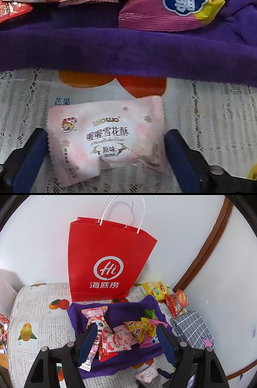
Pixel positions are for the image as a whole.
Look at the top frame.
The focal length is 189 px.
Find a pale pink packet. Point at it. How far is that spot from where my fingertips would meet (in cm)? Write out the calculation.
Where the fingertips would meet: at (108, 133), depth ≈ 12.9 cm
Pale pink packet: at (106, 140), depth ≈ 10.0 cm
Ahead = object depth - fingertip depth = 10.0 - 12.9 = -2.9 cm
Right of the fingertips ≈ -0.1 cm
Down from the fingertips ≈ -0.4 cm
Distance = √(ahead² + right² + down²) = √((-2.9)² + (-0.1)² + (-0.4)²) = 2.9 cm
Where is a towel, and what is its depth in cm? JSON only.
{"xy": [103, 54], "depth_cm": 12.4}
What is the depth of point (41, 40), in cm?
11.8
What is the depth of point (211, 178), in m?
0.064
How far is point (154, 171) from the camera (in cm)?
10.6
